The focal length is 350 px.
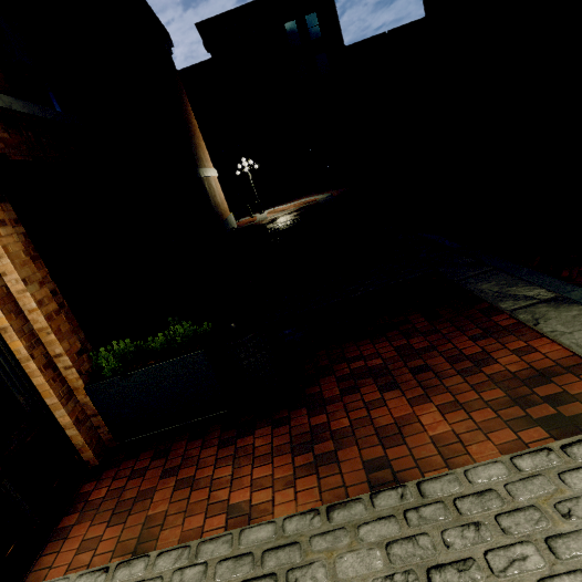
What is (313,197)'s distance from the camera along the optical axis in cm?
2396

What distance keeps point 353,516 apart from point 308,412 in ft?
4.23

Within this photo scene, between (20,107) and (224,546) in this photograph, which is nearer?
(224,546)

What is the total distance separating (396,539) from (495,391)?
5.39 ft

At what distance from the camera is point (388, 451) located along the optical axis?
2948 millimetres

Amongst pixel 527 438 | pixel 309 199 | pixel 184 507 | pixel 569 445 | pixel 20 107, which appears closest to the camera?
pixel 569 445

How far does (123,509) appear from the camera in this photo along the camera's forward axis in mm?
3238

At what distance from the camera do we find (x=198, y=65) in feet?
109

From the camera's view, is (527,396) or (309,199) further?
(309,199)

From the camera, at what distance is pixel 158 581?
2.47m

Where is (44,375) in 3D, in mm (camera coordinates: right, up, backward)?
(-2591, -892, -3632)

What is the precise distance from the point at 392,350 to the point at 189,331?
2410 millimetres

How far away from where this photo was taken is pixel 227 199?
3790cm

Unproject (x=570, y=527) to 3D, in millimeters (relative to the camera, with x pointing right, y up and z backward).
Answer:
(1604, -1359, -2070)

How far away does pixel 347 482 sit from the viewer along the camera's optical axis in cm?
279

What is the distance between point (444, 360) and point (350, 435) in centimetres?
137

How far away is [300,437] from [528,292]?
3.39 metres

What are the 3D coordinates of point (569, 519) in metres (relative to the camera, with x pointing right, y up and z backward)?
(1.63, -1.34, -2.11)

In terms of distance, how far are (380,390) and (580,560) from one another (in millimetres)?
1940

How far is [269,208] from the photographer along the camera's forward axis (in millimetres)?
27171

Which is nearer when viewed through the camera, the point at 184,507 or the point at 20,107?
the point at 184,507

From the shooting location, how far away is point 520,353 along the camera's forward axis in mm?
3590

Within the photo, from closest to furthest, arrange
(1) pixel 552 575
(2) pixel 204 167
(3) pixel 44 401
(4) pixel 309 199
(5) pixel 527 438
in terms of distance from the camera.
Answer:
1. (1) pixel 552 575
2. (5) pixel 527 438
3. (3) pixel 44 401
4. (2) pixel 204 167
5. (4) pixel 309 199
